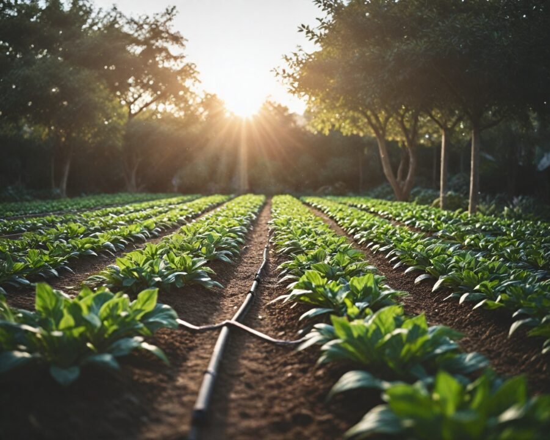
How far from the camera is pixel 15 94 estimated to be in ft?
62.3

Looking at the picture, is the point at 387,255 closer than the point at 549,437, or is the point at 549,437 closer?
the point at 549,437

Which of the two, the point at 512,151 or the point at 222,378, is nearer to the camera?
the point at 222,378

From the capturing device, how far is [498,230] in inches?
356

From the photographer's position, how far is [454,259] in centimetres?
516

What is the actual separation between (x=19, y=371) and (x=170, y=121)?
4343cm

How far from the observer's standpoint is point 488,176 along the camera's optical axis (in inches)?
981

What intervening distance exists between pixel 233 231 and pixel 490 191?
21728 millimetres

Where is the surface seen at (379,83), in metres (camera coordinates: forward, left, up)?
(13.02, -3.45, 4.52)

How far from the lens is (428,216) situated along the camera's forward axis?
1207 centimetres

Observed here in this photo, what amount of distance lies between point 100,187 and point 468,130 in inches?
1299

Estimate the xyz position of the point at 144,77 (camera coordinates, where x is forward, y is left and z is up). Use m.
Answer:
(38.72, 12.84, 13.98)

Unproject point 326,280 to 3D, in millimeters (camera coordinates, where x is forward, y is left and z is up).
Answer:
(4098, -531, -633)

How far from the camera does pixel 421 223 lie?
1028 centimetres

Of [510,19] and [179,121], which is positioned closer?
[510,19]

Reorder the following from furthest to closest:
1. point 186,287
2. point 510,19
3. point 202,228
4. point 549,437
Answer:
point 510,19
point 202,228
point 186,287
point 549,437

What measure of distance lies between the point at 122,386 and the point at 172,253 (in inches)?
110

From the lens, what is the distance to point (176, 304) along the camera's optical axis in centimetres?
442

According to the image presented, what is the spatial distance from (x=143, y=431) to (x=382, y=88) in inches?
521

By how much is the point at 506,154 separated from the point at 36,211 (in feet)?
83.6

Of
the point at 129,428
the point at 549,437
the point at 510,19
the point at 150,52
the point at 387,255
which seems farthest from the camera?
the point at 150,52

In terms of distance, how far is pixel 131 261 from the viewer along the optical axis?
4809 millimetres

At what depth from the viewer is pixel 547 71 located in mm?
10734
